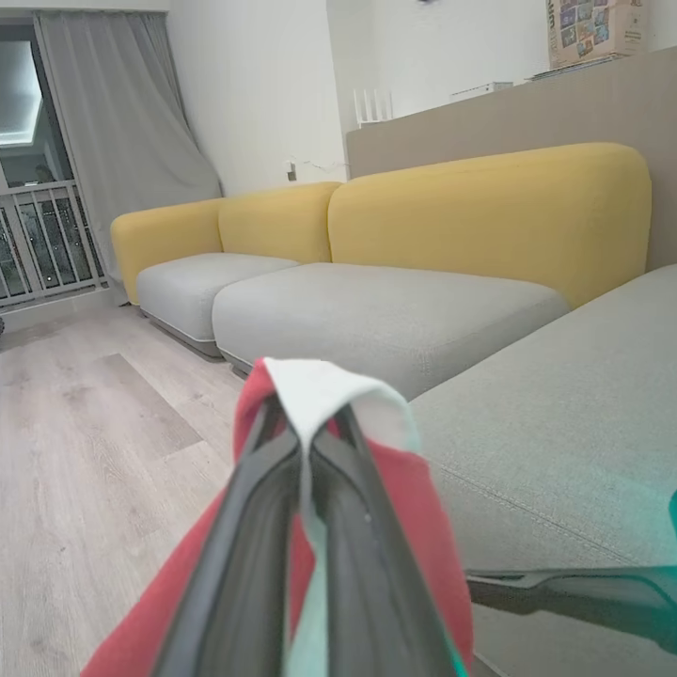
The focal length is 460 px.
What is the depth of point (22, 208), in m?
3.44
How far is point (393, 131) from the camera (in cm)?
204.0
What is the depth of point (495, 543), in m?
0.49
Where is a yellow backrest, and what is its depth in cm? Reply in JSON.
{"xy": [535, 214], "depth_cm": 123.5}
